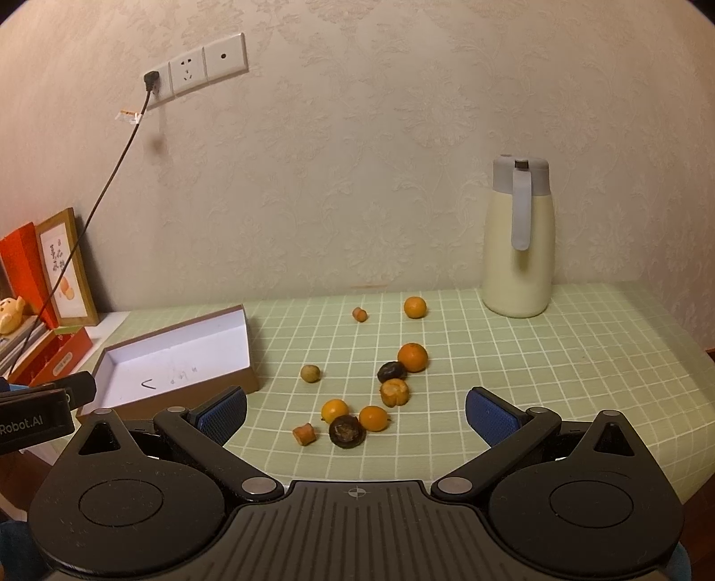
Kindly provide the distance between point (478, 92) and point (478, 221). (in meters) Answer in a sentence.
A string stretched from point (478, 92) to point (478, 221) would measure 0.248 m.

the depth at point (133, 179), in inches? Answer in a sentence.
From the lens, point (133, 179) is about 24.1 in away.

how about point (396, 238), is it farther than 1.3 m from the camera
No

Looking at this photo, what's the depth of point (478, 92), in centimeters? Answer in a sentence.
In this image, the depth of point (478, 92) is roughly 47.5 cm.

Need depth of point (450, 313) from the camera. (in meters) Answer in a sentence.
Looking through the camera, point (450, 313) is about 0.582 m away.

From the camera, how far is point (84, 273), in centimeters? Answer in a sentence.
Point (84, 273) is at a depth of 69.7 cm.

